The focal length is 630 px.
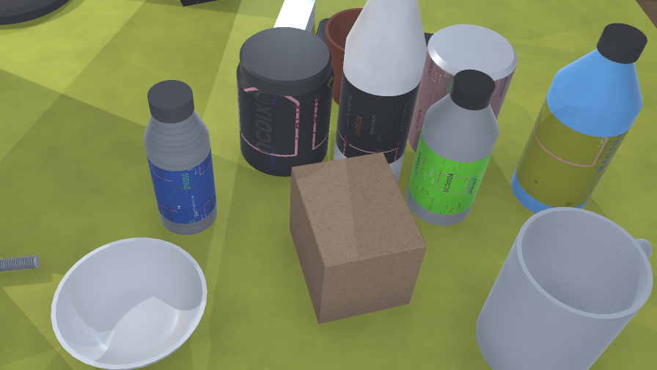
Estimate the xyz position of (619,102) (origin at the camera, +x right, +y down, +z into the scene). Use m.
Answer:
(0.210, -0.060, 0.456)

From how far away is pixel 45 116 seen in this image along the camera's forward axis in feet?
1.925

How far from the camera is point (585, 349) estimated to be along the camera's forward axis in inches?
15.34

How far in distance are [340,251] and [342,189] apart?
0.054 metres

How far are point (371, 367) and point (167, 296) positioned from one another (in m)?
0.157

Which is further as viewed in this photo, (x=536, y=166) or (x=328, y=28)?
(x=328, y=28)

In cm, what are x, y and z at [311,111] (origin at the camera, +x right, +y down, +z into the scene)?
(-1.4, -5.8, 50.1)

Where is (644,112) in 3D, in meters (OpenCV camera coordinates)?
(0.323, -0.074, 0.647)

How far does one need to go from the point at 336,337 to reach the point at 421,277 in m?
0.086

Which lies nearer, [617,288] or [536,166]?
[617,288]

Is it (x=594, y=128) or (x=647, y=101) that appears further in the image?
(x=647, y=101)

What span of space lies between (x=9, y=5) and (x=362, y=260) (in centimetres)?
49.9

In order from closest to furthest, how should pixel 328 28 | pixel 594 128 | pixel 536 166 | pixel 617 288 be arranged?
pixel 617 288 → pixel 594 128 → pixel 536 166 → pixel 328 28

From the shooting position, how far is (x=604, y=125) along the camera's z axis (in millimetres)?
463

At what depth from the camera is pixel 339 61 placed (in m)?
0.573

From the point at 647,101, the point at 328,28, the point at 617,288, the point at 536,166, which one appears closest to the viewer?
the point at 617,288

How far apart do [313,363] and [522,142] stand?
30.5 cm

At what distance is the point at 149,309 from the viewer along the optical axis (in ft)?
1.502

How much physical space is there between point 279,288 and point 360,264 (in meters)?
0.091

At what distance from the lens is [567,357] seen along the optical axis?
1.304 feet

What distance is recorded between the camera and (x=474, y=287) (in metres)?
0.494

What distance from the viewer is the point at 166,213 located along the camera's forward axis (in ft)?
1.617

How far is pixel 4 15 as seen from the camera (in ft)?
2.170
